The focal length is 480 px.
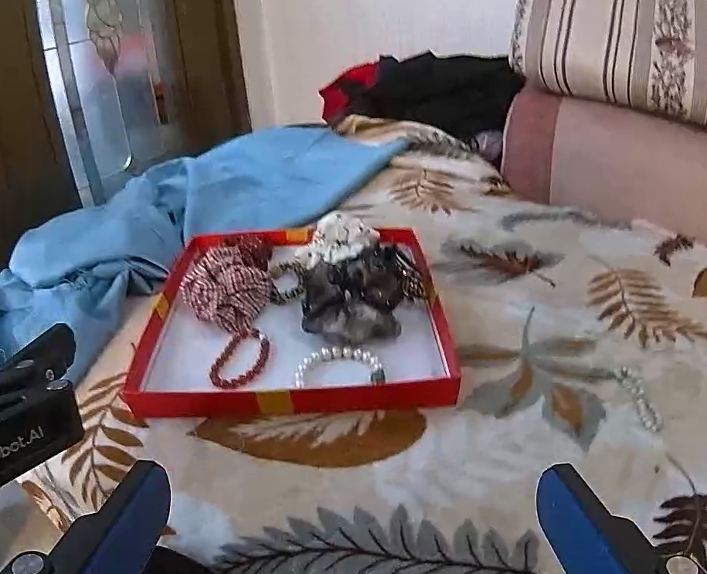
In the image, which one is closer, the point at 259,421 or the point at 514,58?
the point at 259,421

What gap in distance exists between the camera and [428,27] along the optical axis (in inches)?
39.98

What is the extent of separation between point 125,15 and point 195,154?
0.47 meters

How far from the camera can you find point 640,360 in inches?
14.93

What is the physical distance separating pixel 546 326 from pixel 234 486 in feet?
1.03

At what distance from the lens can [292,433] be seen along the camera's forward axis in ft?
1.09

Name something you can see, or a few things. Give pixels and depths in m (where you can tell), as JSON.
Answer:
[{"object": "red checked scrunchie", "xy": [227, 285], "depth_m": 0.438}, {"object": "red bead bracelet", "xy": [238, 361]}, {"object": "white pearl bracelet", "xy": [338, 365]}, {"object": "crumpled blue cloth", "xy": [177, 202], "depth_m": 0.657}, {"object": "grey scrunchie", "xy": [353, 293], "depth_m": 0.413}, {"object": "shallow red tray", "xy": [283, 400], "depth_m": 0.338}]

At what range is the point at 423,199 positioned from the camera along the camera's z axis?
70.5 cm

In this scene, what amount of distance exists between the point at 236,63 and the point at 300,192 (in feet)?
2.67

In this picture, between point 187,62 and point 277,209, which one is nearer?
point 277,209

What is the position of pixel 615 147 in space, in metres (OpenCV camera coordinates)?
(0.411, -0.230, 0.648)

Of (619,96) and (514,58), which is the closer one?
(619,96)

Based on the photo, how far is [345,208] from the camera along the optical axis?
69.3 cm

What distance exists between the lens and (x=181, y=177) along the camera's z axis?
0.86 m

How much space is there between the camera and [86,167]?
40.49 inches

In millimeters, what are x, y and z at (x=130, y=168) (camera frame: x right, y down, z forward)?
(-593, -327, 1146)

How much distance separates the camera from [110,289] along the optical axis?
0.49m

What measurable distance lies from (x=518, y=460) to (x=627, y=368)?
15.8 centimetres
